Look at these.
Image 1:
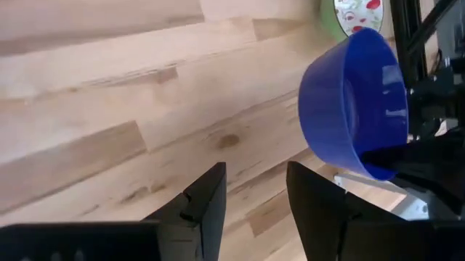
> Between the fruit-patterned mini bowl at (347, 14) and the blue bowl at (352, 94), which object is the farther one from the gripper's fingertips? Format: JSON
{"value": "fruit-patterned mini bowl"}
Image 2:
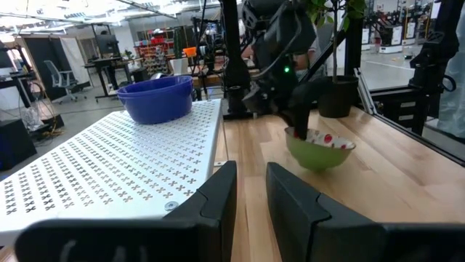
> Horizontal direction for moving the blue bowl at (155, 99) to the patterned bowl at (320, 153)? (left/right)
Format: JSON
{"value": "right"}
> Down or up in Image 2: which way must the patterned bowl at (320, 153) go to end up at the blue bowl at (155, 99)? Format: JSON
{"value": "up"}
